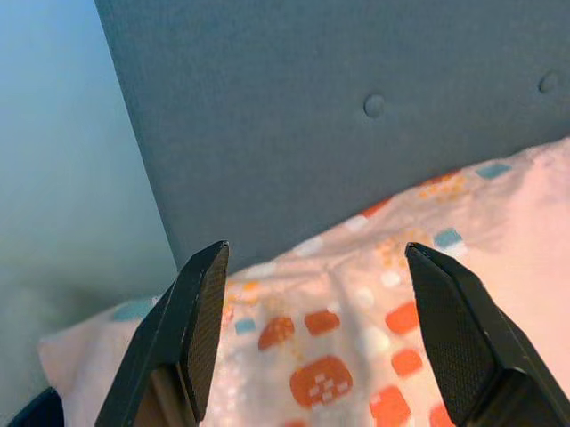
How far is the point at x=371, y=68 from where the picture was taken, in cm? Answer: 33.0 cm
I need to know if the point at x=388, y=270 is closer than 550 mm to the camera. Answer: yes
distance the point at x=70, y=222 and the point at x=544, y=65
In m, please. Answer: 0.567 m
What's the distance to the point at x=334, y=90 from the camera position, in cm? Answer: 33.2 cm
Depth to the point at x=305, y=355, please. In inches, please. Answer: 10.9 in
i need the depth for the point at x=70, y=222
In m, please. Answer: 0.433 m
